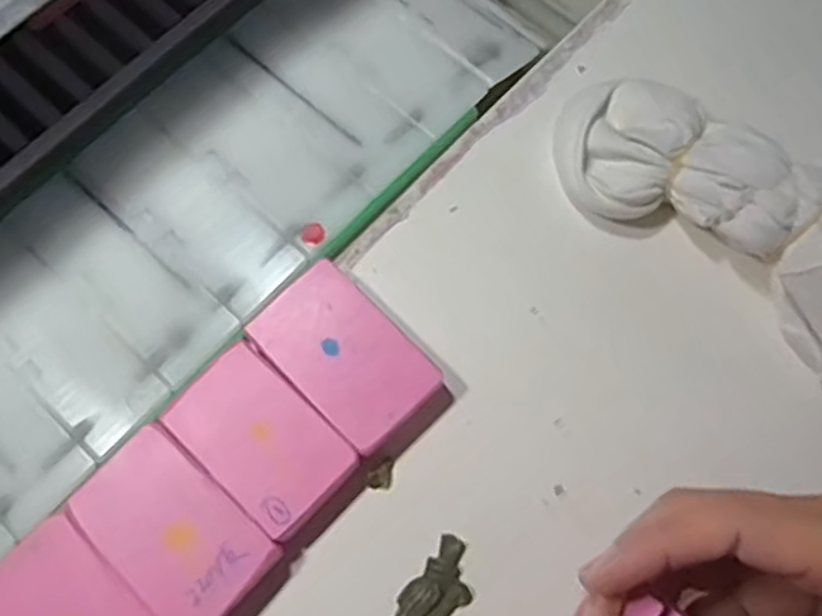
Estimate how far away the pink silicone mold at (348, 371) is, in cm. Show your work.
Endpoints: (283, 291), (421, 432)
Physical size ≈ 7.9 cm
Size in pixels = √((421 − 283)² + (432 − 291)²) = 197 px
Focal length ≈ 770 px
Distance from the camera = focal length × physical size / size in pixels = 770 × 7.9 / 197 = 30.9 cm
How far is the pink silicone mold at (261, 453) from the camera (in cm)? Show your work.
Endpoints: (198, 378), (325, 504)
Physical size ≈ 6.9 cm
Size in pixels = √((325 − 198)² + (504 − 378)²) = 179 px
Distance from the camera = focal length × physical size / size in pixels = 770 × 6.9 / 179 = 29.7 cm
